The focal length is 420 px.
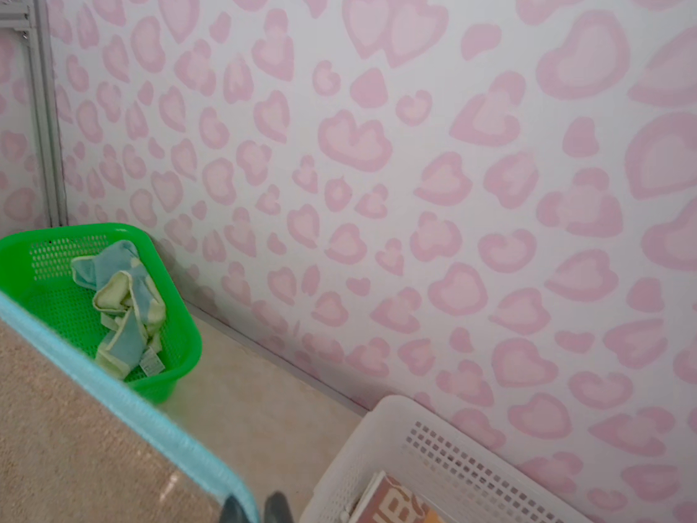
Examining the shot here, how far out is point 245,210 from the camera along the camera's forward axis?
0.662 m

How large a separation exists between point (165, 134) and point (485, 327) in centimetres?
55.9

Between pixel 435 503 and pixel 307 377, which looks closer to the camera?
pixel 435 503

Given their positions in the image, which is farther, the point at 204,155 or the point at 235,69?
the point at 204,155

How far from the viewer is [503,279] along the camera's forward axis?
1.875 ft

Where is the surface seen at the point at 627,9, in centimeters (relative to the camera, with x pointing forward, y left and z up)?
(45.0, -24.0, 21.0)

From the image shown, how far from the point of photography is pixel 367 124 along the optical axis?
0.554 metres

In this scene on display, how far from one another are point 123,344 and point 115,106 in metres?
0.390

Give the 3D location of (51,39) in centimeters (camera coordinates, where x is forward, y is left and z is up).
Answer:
(66.4, 53.0, 37.6)

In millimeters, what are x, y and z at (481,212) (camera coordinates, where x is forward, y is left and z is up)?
(552, -151, 53)

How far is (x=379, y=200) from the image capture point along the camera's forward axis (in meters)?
0.585

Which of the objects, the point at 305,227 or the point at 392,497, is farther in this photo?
the point at 305,227

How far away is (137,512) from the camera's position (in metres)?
0.087

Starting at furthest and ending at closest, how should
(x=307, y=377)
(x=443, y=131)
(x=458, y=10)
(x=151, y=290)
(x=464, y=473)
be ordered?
(x=307, y=377) > (x=151, y=290) > (x=464, y=473) > (x=443, y=131) > (x=458, y=10)

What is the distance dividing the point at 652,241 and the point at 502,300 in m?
0.151

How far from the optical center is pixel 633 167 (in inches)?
19.35

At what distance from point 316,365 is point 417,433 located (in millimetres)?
206

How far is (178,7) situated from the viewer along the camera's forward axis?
57.3 centimetres

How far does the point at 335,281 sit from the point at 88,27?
1.861 ft

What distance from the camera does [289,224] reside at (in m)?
0.644

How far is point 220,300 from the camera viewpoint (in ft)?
2.469

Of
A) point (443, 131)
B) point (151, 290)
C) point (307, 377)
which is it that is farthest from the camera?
point (307, 377)

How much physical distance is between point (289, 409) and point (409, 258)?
0.931 ft
